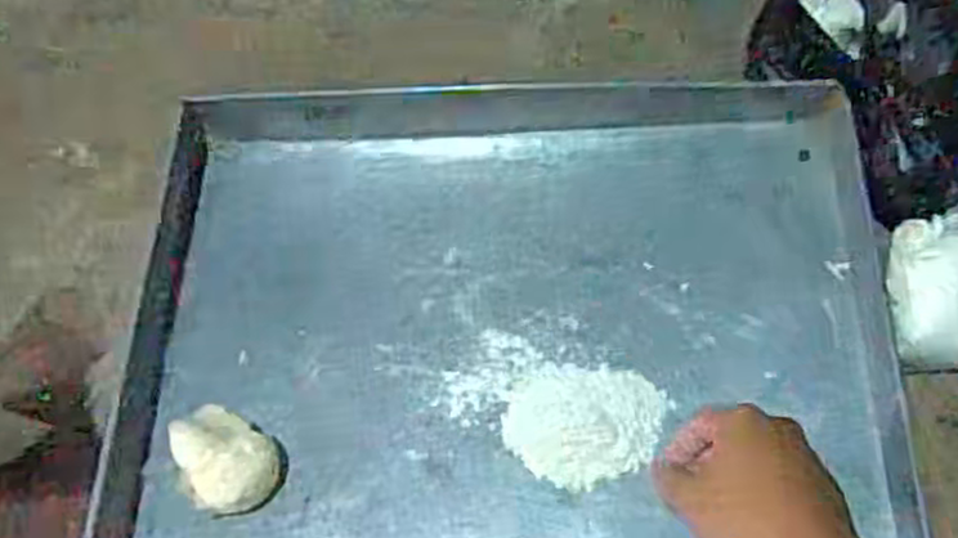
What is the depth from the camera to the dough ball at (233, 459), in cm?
63.8
